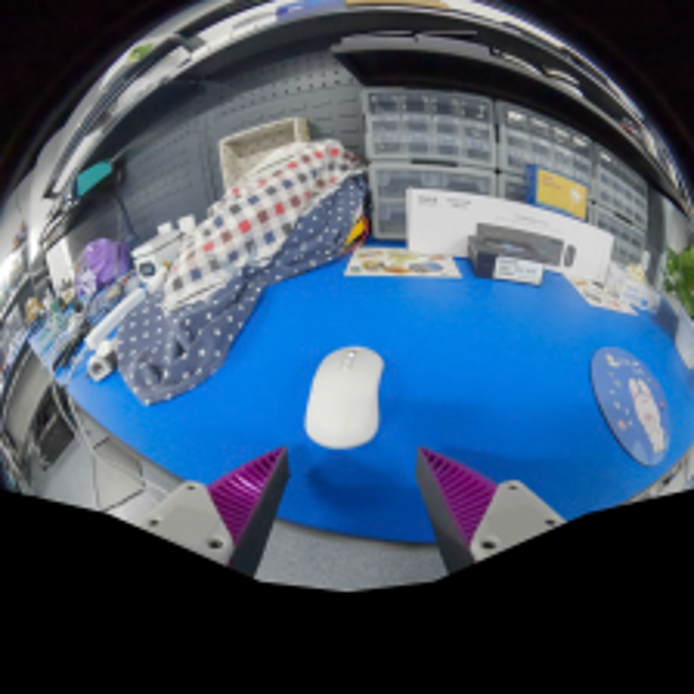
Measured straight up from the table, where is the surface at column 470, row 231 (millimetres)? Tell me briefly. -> Its height is 61 mm.
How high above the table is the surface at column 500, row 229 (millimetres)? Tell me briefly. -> It's 76 mm up.
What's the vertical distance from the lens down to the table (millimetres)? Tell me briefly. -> The camera is at 203 mm.
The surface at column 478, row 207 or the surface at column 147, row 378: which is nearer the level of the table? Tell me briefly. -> The surface at column 147, row 378 is lower.
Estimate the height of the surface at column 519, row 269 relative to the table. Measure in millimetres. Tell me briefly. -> It's 27 mm up.
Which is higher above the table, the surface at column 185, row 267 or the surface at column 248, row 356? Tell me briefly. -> The surface at column 185, row 267 is higher.
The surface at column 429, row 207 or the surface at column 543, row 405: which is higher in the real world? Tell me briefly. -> The surface at column 429, row 207 is higher.
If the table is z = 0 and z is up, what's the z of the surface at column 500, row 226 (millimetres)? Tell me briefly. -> Its height is 82 mm.
